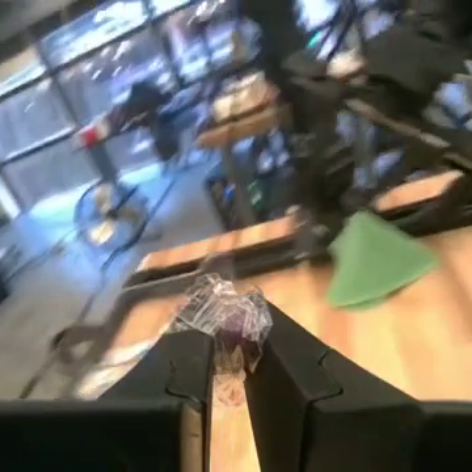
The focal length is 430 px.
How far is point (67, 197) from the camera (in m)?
4.764
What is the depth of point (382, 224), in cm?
51.5
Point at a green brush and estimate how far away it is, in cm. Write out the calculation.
Pixel: (383, 260)
Edge pixels: (345, 308), (401, 231)
Span in the image = sqrt((401 - 345)^2 + (308 - 231)^2) = 95 px
Actual span: about 11.5 cm
Depth = focal length * actual span / span in the image = 430 * 11.5 / 95 = 52.1 cm
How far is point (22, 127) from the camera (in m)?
4.687
